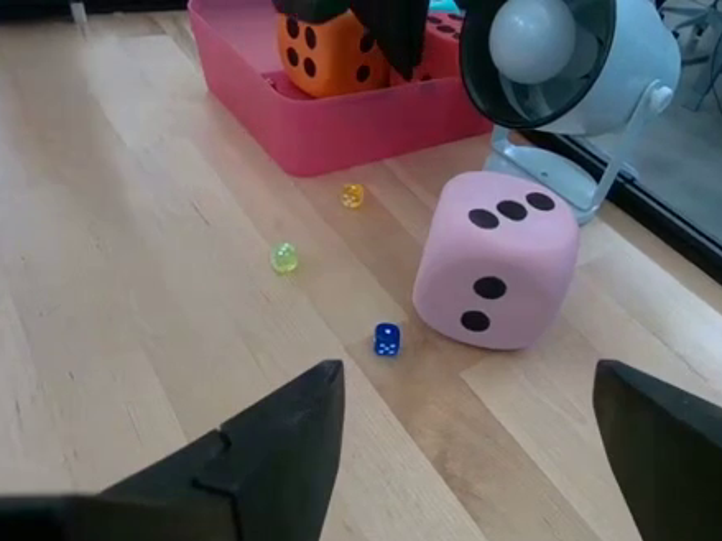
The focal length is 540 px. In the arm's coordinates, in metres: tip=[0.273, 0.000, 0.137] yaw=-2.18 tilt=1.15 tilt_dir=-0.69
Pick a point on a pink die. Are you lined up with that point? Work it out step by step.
Pink die: pixel (497, 262)
Where the gripper would land, going straight down: below the image
Gap right in the image ≈ 0.040 m
Gap up in the image ≈ 0.142 m
Image right, in the arm's axes = (cos(yaw), sin(yaw)) = (cos(-2.18), sin(-2.18)) = (-0.572, -0.820)
Image up, in the arm's axes = (-sin(yaw), cos(yaw)) = (0.820, -0.572)
Move = gap right × image right + gap up × image up = 0.040 × (-0.572, -0.820) + 0.142 × (0.820, -0.572) = (0.094, -0.114) m
Goal = tip + move = (0.273, 0.000) + (0.094, -0.114) = (0.367, -0.114) m
Distance to move = √(0.094² + (-0.114)²) = 0.148 m
Lined up (within 0.02 m)? 0.148 ≥ 0.02, so no
